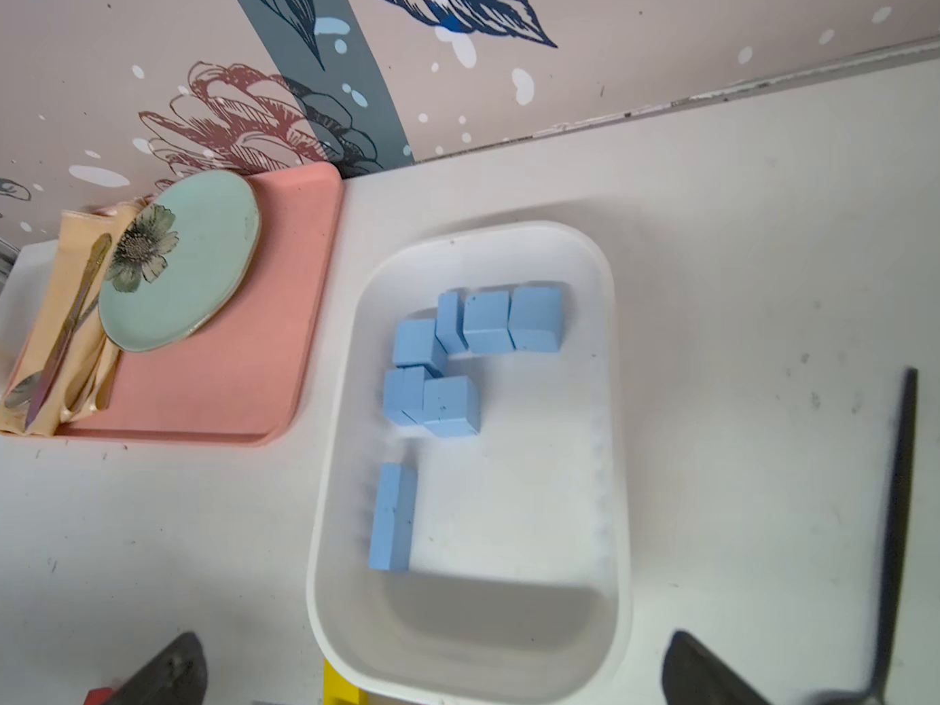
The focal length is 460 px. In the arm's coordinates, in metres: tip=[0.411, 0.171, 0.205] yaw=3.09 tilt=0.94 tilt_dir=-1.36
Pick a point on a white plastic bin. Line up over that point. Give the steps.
White plastic bin: at (528, 500)
Spot straight below the gripper: (545, 634)
Error right in the image ≈ -0.004 m
Error up in the image ≈ 0.070 m
Image right, in the arm's axes = (cos(yaw), sin(yaw)) = (cos(3.09), sin(3.09)) = (-0.999, 0.052)
Image up, in the arm's axes = (-sin(yaw), cos(yaw)) = (-0.052, -0.999)
Move = error right × image right + error up × image up = -0.004 × (-0.999, 0.052) + 0.070 × (-0.052, -0.999) = (0.000, -0.070) m
Target = tip + move = (0.411, 0.171) + (0.000, -0.070) = (0.411, 0.101) m
Length of the move = √(0.000² + (-0.070)²) = 0.070 m
Already lined up (within 0.02 m)? 0.070 ≥ 0.02, so no
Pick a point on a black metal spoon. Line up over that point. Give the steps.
Black metal spoon: at (893, 528)
Spot straight below the gripper: (545, 634)
Error right in the image ≈ 0.171 m
Error up in the image ≈ 0.046 m
Image right, in the arm's axes = (cos(yaw), sin(yaw)) = (cos(3.09), sin(3.09)) = (-0.999, 0.052)
Image up, in the arm's axes = (-sin(yaw), cos(yaw)) = (-0.052, -0.999)
Move = error right × image right + error up × image up = 0.171 × (-0.999, 0.052) + 0.046 × (-0.052, -0.999) = (-0.173, -0.037) m
Target = tip + move = (0.411, 0.171) + (-0.173, -0.037) = (0.238, 0.134) m
Length of the move = √((-0.173)² + (-0.037)²) = 0.177 m
Already lined up (within 0.02 m)? 0.177 ≥ 0.02, so no
